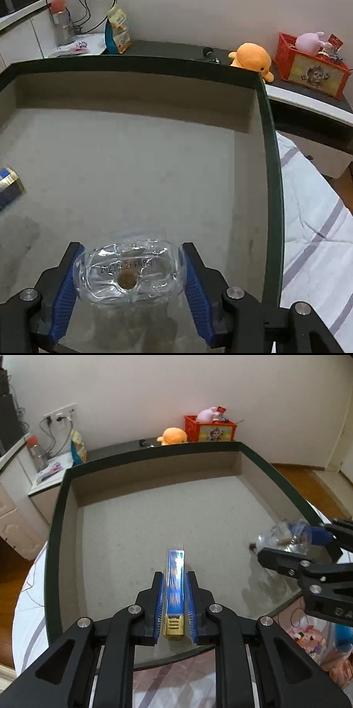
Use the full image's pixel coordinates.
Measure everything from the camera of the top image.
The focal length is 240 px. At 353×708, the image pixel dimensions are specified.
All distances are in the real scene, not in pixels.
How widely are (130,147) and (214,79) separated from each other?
99mm

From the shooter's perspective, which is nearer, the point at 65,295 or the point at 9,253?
the point at 65,295

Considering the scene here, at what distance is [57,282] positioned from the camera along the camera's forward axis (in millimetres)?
74

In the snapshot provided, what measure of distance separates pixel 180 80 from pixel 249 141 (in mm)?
84

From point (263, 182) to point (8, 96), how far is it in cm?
27.6

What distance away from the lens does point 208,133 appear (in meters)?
0.218

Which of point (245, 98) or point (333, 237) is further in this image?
point (245, 98)

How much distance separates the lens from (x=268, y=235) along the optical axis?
0.387 ft

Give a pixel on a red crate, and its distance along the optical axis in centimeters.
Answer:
(314, 65), 81.1 centimeters

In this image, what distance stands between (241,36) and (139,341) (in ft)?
3.972

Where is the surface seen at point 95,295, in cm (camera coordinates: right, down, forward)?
(-3.4, 5.3, 9.3)

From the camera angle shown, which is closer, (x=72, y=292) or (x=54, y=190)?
(x=72, y=292)

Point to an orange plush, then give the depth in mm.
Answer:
(252, 58), 799 mm

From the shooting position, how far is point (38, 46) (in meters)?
0.858

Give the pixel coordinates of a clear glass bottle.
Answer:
(130, 272)

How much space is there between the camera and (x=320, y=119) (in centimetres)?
83.8

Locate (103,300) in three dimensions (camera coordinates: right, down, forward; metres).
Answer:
(-0.030, 0.055, 0.093)

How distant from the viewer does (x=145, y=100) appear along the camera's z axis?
23.1 cm

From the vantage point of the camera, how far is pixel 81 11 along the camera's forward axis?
0.949 m

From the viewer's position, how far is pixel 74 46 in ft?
3.118
